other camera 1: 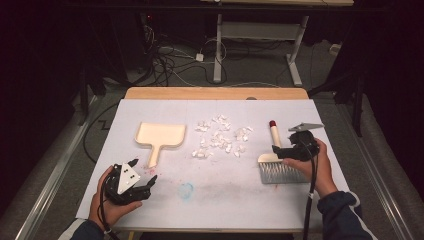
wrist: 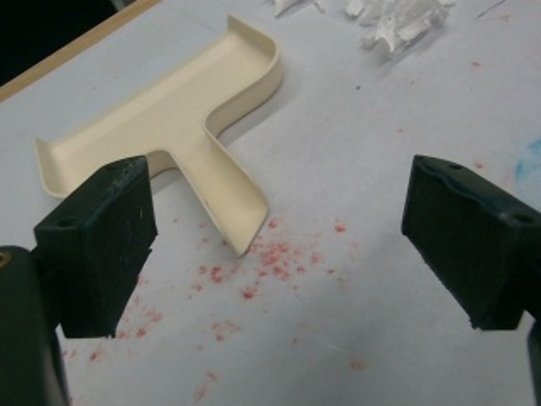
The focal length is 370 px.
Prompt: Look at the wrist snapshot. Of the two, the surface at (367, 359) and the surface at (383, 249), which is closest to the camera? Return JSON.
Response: {"result": "surface at (367, 359)"}

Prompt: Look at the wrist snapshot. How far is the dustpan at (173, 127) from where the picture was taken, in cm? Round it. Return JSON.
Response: {"result_cm": 25}

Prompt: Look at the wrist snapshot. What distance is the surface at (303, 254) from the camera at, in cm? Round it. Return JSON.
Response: {"result_cm": 17}

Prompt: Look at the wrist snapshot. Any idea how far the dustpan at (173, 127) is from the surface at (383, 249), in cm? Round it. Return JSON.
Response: {"result_cm": 16}

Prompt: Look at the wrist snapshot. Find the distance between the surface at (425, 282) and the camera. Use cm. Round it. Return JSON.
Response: {"result_cm": 15}

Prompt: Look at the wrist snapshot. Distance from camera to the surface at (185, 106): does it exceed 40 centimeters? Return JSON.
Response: {"result": false}

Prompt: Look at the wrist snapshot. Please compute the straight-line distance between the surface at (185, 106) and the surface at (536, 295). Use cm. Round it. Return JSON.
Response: {"result_cm": 23}

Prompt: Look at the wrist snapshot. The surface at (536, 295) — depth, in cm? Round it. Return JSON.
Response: {"result_cm": 8}

